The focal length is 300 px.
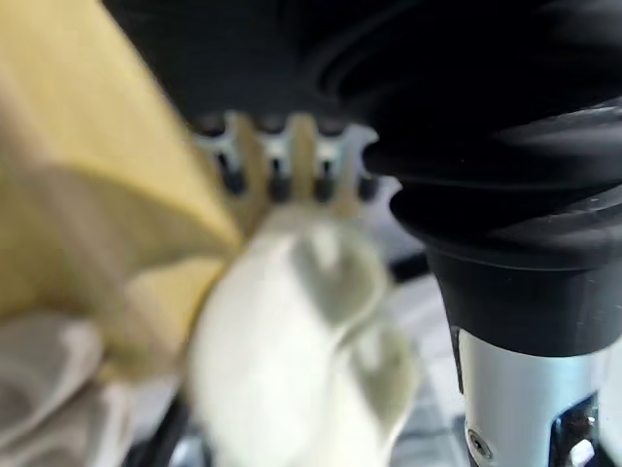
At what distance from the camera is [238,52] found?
0.233 feet

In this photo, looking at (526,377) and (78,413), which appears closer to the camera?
(526,377)

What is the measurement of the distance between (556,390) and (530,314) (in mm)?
27

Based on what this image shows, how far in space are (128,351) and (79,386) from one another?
60 millimetres

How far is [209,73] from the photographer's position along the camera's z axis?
78mm

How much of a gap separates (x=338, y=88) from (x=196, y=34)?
0.034 m

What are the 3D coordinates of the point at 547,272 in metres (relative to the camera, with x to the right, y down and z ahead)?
(0.052, 0.005, 0.069)

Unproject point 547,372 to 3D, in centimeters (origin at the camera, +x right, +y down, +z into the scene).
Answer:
(6.3, 3.3, 8.4)

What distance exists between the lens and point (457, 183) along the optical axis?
0.212ft

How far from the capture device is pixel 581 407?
0.088m

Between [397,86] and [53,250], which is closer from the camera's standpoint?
[397,86]

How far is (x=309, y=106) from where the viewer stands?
81mm

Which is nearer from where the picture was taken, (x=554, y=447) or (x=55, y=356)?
(x=554, y=447)

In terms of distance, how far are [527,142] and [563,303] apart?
41 millimetres

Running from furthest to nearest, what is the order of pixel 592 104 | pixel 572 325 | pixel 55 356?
pixel 55 356 → pixel 572 325 → pixel 592 104

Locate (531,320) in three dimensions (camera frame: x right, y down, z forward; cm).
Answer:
(5.5, 1.8, 7.8)

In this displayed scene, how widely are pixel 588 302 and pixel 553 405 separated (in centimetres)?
3.6

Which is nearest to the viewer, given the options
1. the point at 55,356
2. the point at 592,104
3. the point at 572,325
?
the point at 592,104

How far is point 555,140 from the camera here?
2.13 inches

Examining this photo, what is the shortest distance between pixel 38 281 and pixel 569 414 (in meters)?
0.429

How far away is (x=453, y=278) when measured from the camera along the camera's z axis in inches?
3.44

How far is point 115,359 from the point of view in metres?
0.362

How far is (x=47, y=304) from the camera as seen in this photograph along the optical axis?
1.053ft
